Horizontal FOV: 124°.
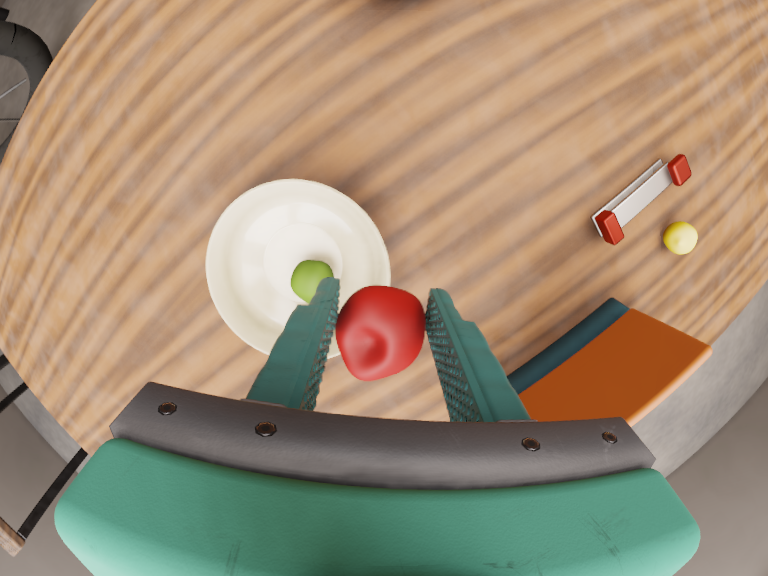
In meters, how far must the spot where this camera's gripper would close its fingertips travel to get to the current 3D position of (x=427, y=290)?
0.160

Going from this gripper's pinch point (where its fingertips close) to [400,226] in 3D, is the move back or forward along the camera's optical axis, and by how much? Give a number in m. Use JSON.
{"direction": "forward", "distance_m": 0.131}

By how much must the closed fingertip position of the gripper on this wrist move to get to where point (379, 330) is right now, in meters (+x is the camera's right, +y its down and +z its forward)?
(-0.002, 0.013, -0.029)

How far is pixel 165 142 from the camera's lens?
30.2cm

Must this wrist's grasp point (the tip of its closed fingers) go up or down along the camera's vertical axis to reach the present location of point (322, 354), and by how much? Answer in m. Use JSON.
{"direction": "down", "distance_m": 0.018}

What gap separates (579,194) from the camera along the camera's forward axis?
0.328 m

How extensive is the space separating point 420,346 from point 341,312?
0.156ft

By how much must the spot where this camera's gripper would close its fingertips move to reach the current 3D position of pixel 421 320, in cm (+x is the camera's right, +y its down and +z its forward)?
(2.1, 0.9, -1.6)

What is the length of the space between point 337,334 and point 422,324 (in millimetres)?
47

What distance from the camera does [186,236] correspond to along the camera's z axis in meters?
0.337

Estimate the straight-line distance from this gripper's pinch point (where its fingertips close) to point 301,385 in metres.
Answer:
0.111

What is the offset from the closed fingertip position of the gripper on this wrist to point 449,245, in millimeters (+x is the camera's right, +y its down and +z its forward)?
(66, -50, 138)

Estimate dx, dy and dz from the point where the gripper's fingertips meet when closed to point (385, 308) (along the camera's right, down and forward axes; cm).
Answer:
(0.1, 0.2, -2.7)

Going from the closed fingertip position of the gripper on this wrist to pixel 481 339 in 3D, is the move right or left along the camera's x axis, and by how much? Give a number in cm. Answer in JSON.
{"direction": "right", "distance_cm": 4.2}

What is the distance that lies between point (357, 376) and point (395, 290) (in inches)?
2.04

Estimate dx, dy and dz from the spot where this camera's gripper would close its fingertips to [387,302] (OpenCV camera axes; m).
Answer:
(0.002, -0.001, -0.025)

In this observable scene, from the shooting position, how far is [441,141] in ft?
1.023

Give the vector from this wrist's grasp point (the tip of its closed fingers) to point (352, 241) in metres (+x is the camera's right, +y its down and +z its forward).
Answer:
(-0.029, -0.052, 0.121)

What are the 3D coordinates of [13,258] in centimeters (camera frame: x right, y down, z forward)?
(-57.9, -4.6, 33.4)

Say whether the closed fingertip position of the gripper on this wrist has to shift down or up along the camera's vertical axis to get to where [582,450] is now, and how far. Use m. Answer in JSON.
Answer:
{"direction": "down", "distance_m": 0.030}
